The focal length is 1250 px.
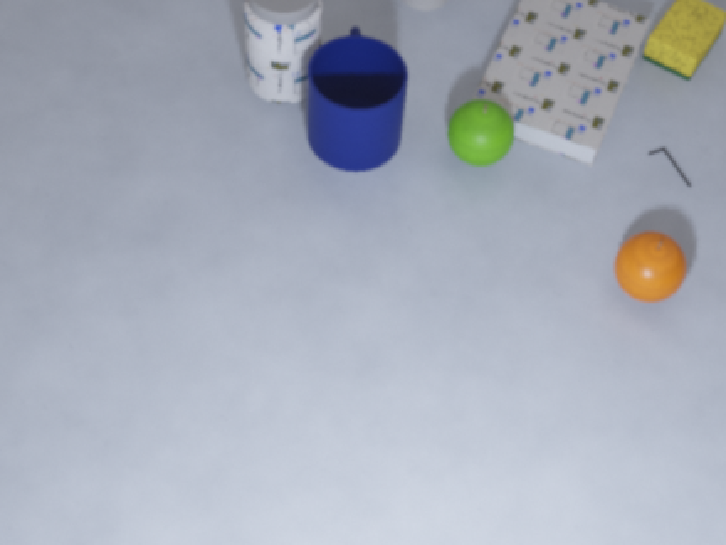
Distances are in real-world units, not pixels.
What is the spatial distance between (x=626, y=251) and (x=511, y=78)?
23.5cm

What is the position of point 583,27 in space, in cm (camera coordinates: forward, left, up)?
(127.1, -22.6, 25.0)

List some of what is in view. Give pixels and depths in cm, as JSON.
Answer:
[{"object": "sponge", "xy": [684, 36], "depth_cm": 126.4}, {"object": "book", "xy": [563, 69], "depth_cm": 123.8}, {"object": "mug", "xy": [360, 86], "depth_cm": 121.8}, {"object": "jar", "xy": [281, 32], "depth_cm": 114.0}]

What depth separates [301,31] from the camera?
114.4 cm

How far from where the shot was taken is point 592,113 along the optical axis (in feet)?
3.966

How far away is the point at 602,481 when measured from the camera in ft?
3.357

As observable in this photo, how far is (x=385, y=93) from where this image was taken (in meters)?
1.208

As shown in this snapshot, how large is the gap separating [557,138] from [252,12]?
309mm

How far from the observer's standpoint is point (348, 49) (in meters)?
1.174

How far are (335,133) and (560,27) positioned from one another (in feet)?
0.936

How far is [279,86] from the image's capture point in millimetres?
1200

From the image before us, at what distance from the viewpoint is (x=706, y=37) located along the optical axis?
1264 millimetres

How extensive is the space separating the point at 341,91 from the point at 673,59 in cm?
34.1

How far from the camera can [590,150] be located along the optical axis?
1191 millimetres

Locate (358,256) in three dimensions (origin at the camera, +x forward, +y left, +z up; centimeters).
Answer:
(113.5, 0.4, 1.4)
